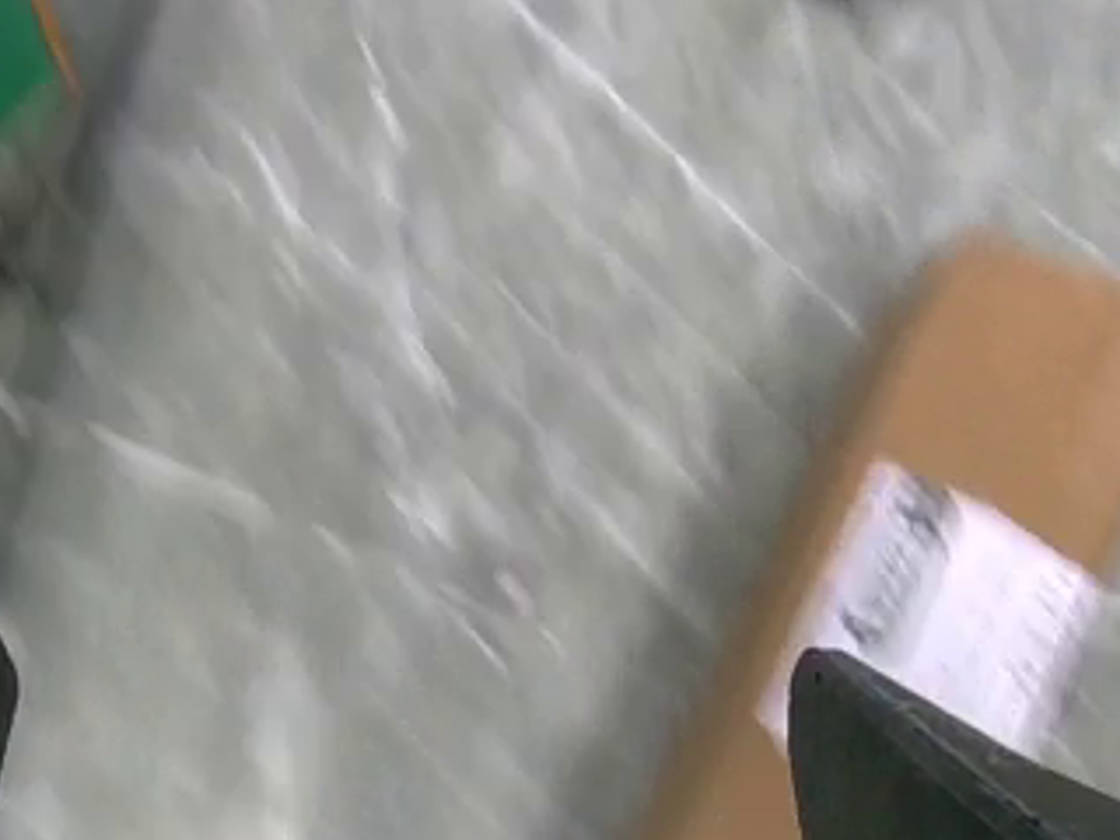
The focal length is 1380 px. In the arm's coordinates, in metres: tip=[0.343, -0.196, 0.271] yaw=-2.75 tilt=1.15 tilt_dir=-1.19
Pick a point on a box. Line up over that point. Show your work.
Box: at (1006, 425)
Where the gripper would land: (420, 808)
Gap right in the picture ≈ 0.149 m
Gap up in the picture ≈ 0.092 m
Picture right, in the arm's axes = (cos(yaw), sin(yaw)) = (cos(-2.75), sin(-2.75)) = (-0.924, -0.382)
Picture up, in the arm's axes = (-sin(yaw), cos(yaw)) = (0.382, -0.924)
Move = gap right · picture right + gap up · picture up = 0.149 · (-0.924, -0.382) + 0.092 · (0.382, -0.924) = (-0.103, -0.142) m
New position = tip + move = (0.343, -0.196) + (-0.103, -0.142) = (0.240, -0.338) m
Distance to move = √((-0.103)² + (-0.142)²) = 0.175 m
Lined up before the move (within 0.02 m)? 0.175 ≥ 0.02, so no
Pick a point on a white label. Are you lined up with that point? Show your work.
White label: at (936, 589)
Where the gripper would land: (420, 808)
Gap right in the picture ≈ 0.128 m
Gap up in the picture ≈ 0.049 m
Picture right, in the arm's axes = (cos(yaw), sin(yaw)) = (cos(-2.75), sin(-2.75)) = (-0.924, -0.382)
Picture up, in the arm's axes = (-sin(yaw), cos(yaw)) = (0.382, -0.924)
Move = gap right · picture right + gap up · picture up = 0.128 · (-0.924, -0.382) + 0.049 · (0.382, -0.924) = (-0.100, -0.094) m
New position = tip + move = (0.343, -0.196) + (-0.100, -0.094) = (0.243, -0.290) m
Distance to move = √((-0.100)² + (-0.094)²) = 0.137 m
Lined up (within 0.02 m)? 0.137 ≥ 0.02, so no
